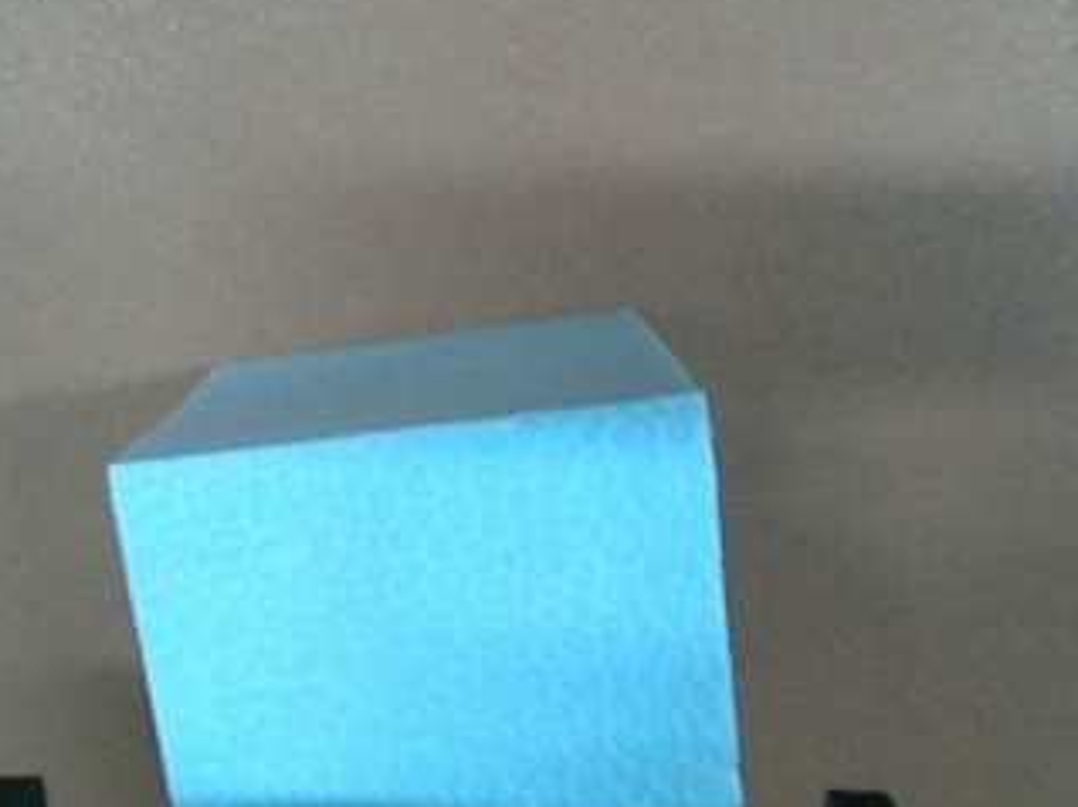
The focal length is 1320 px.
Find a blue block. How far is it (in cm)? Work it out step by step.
Pixel: (422, 561)
Edges: (150, 689), (725, 617)
Size in pixels = √((725 − 150)² + (689 − 617)²) = 579 px
Actual size ≈ 5.5 cm
Distance = focal length × actual size / size in pixels = 1320 × 5.5 / 579 = 12.5 cm
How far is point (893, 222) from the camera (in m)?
0.193
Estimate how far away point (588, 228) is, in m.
0.191
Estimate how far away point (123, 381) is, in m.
0.190
